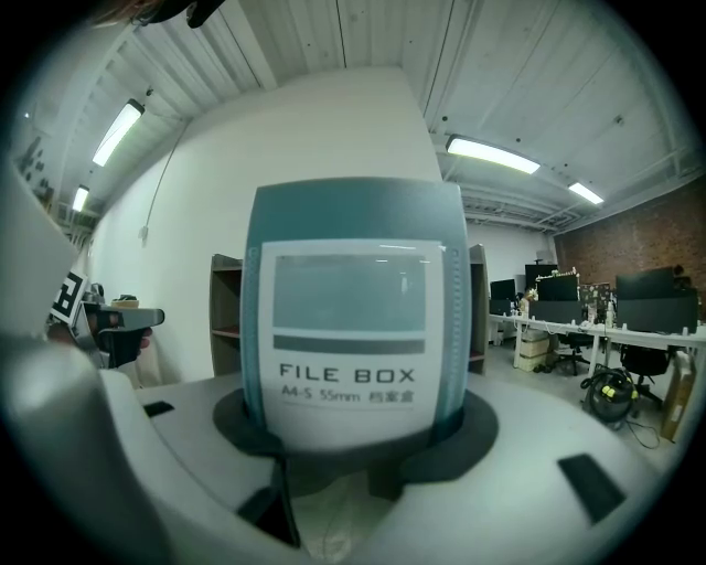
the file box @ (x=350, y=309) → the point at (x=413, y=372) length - 3 cm
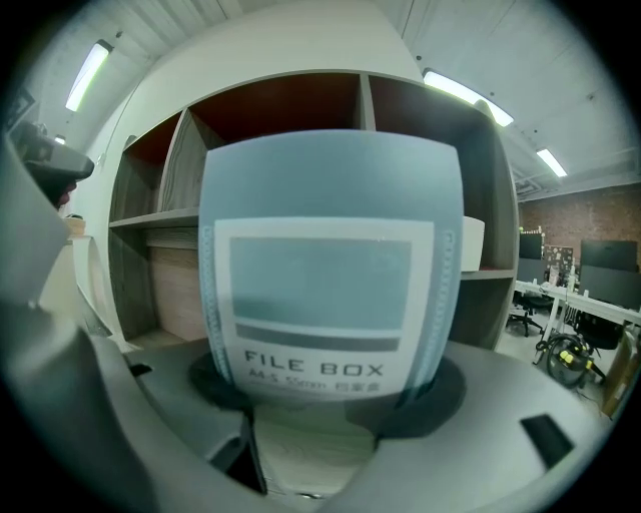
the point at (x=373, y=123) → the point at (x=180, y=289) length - 52 cm
